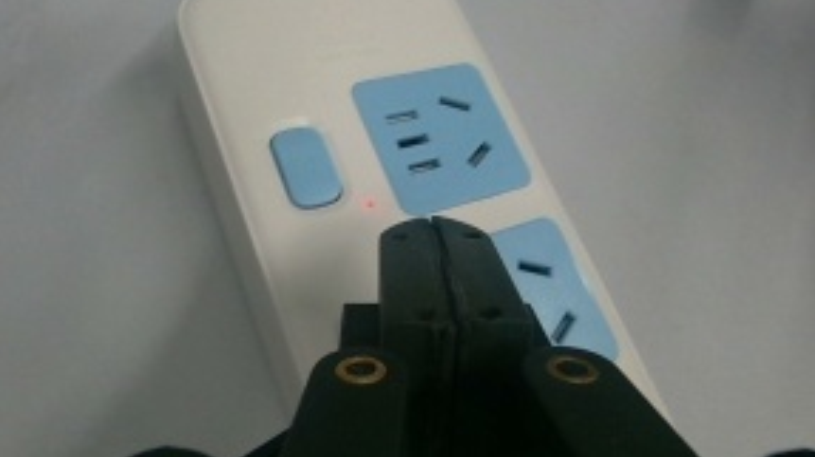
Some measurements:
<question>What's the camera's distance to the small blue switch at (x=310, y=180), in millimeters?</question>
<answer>Its depth is about 127 millimeters.</answer>
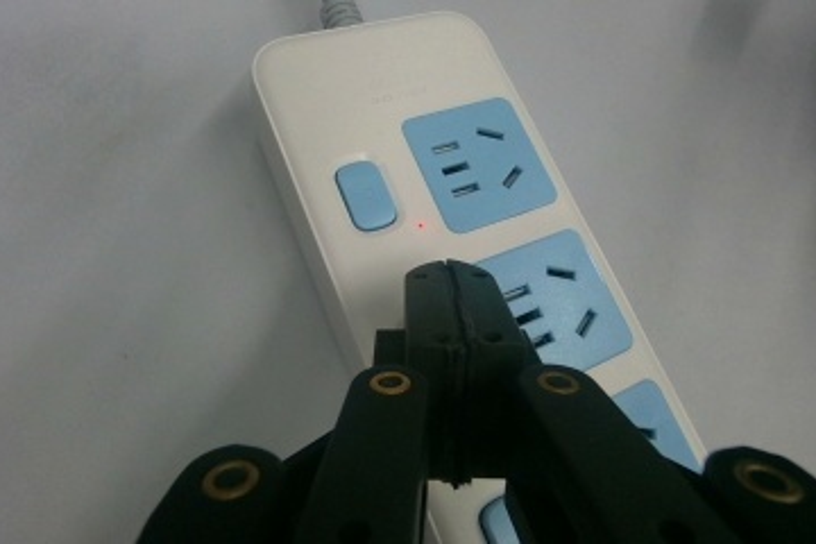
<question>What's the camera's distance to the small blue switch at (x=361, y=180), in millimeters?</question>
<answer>Its depth is about 123 millimeters.</answer>
